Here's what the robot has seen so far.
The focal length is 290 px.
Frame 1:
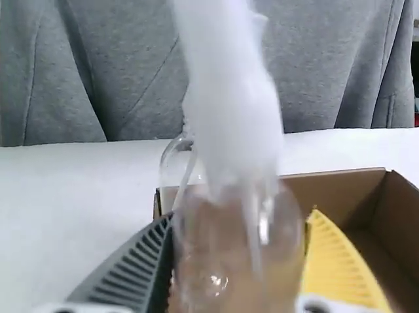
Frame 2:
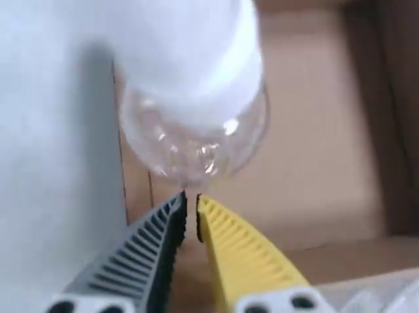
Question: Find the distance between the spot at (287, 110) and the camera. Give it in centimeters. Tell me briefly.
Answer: About 17.9 cm.

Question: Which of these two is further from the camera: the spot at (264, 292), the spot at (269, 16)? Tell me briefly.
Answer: the spot at (269, 16)

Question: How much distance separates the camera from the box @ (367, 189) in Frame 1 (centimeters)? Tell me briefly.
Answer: The depth is 19.6 cm.

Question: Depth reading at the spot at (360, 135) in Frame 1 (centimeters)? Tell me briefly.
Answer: I'd estimate 36.7 cm.

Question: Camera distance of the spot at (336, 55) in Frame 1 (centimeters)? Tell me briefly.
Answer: It's 34.7 cm away.

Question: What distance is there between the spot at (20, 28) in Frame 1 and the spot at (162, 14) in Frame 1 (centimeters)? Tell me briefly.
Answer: That's roughly 14.0 cm.

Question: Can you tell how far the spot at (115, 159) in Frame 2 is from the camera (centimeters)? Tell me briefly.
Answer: I'd estimate 16.6 cm.

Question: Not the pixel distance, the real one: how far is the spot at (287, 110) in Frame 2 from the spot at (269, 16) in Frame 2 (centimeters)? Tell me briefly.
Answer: ~6.2 cm

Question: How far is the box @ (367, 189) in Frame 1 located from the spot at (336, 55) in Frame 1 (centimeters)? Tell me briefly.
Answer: The distance is about 21.1 cm.

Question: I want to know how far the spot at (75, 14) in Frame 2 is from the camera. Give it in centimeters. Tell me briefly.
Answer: The depth is 18.0 cm.

